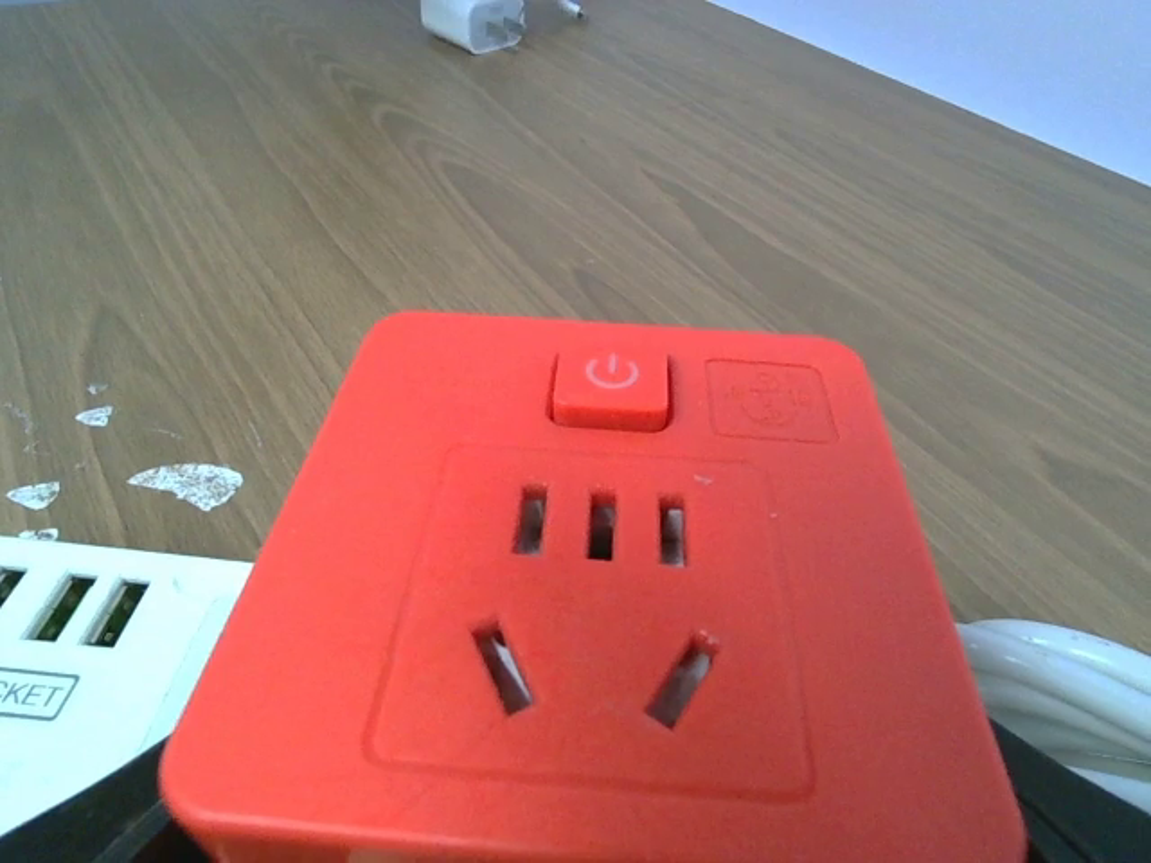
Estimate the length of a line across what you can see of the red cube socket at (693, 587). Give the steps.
Actual span ≈ 5.8 cm
Opposite edges: (247, 587), (939, 587)
Span in the image = 939 - 247 = 692 px
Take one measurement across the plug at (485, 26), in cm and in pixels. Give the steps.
Actual span ≈ 5.7 cm
Opposite edges: (425, 26), (524, 26)
Span in the image = 524 - 425 = 99 px
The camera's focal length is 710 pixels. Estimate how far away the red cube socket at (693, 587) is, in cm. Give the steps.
Distance from the camera = focal length · actual span / span in the image = 710 · 5.8 / 692 = 6.0 cm
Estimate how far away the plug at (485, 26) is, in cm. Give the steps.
Distance from the camera = focal length · actual span / span in the image = 710 · 5.7 / 99 = 40.9 cm
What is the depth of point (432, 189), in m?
0.287
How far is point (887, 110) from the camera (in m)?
0.384
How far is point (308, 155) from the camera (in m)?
0.300
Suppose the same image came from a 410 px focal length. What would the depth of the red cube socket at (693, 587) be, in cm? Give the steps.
Distance from the camera = focal length · actual span / span in the image = 410 · 5.8 / 692 = 3.4 cm
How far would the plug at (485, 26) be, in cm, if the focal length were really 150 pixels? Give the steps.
Distance from the camera = focal length · actual span / span in the image = 150 · 5.7 / 99 = 8.6 cm
